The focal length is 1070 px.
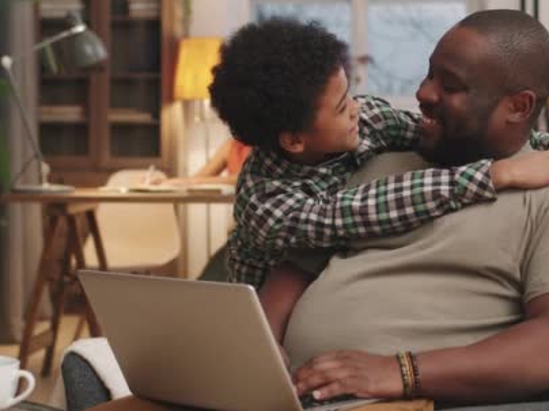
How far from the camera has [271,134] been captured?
63.9 inches

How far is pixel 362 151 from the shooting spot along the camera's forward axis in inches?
67.3

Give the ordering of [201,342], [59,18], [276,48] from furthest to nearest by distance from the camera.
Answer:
[59,18] → [276,48] → [201,342]

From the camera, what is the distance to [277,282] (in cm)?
162

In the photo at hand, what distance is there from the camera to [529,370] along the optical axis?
134 cm

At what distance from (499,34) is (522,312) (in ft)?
1.30

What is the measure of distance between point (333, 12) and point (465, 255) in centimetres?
506

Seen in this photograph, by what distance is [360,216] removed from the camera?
59.2 inches

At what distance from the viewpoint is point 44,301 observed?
17.5 feet

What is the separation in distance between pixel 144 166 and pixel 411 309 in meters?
4.55

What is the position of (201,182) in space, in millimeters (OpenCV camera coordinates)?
(-295, -94, 4359)

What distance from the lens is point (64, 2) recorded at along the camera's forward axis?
5912mm

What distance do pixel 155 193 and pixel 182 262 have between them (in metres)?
2.19

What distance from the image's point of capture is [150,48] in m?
6.05

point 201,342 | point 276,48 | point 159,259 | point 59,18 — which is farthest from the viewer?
point 59,18

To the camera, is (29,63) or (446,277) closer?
(446,277)

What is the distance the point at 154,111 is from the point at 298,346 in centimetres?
464

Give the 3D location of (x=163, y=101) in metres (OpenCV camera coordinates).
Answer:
(-0.61, -0.58, 5.92)

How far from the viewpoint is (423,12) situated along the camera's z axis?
20.6 feet

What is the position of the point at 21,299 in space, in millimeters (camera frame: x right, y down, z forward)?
(-1147, 425, 4894)

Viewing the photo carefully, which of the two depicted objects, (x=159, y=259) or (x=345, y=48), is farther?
(x=159, y=259)

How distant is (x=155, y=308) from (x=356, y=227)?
345 mm

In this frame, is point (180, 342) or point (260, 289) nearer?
point (180, 342)
